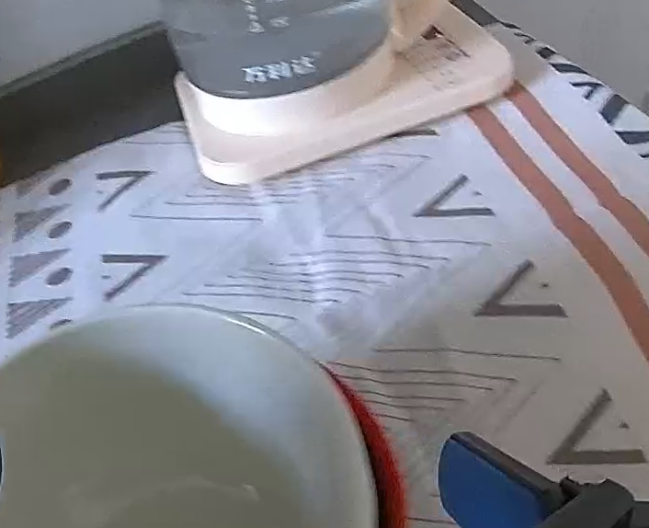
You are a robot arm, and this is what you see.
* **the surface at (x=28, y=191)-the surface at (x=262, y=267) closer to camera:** the surface at (x=262, y=267)
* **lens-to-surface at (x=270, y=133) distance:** 17.4 in
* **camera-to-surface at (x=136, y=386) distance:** 9.9 in
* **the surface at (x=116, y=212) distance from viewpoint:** 18.1 in
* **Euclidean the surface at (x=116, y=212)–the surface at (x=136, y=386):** 9.2 in
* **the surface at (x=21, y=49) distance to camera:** 21.1 in
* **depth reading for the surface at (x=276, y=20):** 15.0 in
